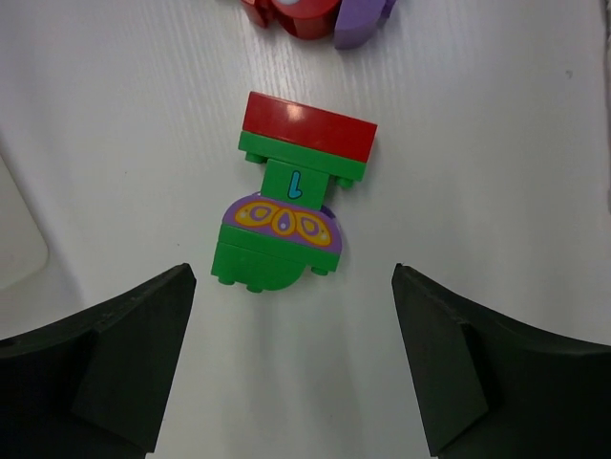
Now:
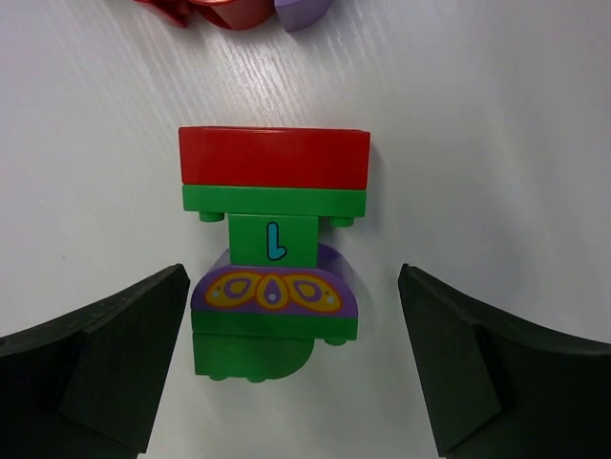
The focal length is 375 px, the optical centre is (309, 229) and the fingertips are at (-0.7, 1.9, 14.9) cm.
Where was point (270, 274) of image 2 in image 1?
[286, 208]
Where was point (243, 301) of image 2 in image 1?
[262, 224]
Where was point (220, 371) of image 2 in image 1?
[229, 275]
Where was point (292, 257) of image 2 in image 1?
[304, 199]
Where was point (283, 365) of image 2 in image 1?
[277, 280]
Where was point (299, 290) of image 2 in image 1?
[303, 224]
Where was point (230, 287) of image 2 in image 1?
[255, 212]
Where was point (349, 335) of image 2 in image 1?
[331, 266]
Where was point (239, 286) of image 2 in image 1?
[261, 212]
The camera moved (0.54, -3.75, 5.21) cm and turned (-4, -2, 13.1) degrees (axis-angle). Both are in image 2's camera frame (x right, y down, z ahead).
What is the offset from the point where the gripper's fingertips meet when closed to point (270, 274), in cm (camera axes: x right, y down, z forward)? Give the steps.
In image 1: (286, 208)
Lens distortion: small
Without the rotation = (286, 208) rotated by (4, 2, -13.1) degrees = (292, 186)
Shift in y = 186 - 274 = -88 px
Pixels from centre = 186 - 229 = -43 px
Depth = (focal length * move down - pixels from centre * move ahead) / shift = (375 * (-3.75) - (-43) * 5.21) / (-88) = (-1406.25 - (-224.03)) / (-88) = -1182.22 / (-88) = 13.4 cm
Right of the camera = (x - centre x) * depth / focal length = (270 - 309) * 13.4 / 375 = -1.4 cm
Down from the camera = (y - centre y) * depth / focal length = (274 - 229) * 13.4 / 375 = 1.6 cm
From the fingertips = (right, down, depth) - fingertips = (-1.4, 1.6, 13.4) - (-0.7, 1.9, 14.9) = (-0.7, -0.3, -1.5) cm
Between the fingers? maybe
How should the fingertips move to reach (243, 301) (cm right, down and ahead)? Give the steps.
In image 1: (262, 224)
Lens distortion: small
Without the rotation = (262, 224) rotated by (4, 2, -13.1) degrees = (272, 207)
Shift in y = 207 - 301 = -94 px
Pixels from centre = 207 - 229 = -22 px
Depth = (focal length * move down - pixels from centre * move ahead) / shift = (375 * (-3.75) - (-22) * 5.21) / (-94) = (-1406.25 - (-114.62)) / (-94) = -1291.63 / (-94) = 13.7 cm
Right of the camera = (x - centre x) * depth / focal length = (243 - 309) * 13.7 / 375 = -2.4 cm
Down from the camera = (y - centre y) * depth / focal length = (301 - 229) * 13.7 / 375 = 2.6 cm
From the fingertips = (right, down, depth) - fingertips = (-2.4, 2.6, 13.7) - (-0.7, 1.9, 14.9) = (-1.7, 0.7, -1.2) cm
Between the fingers? yes
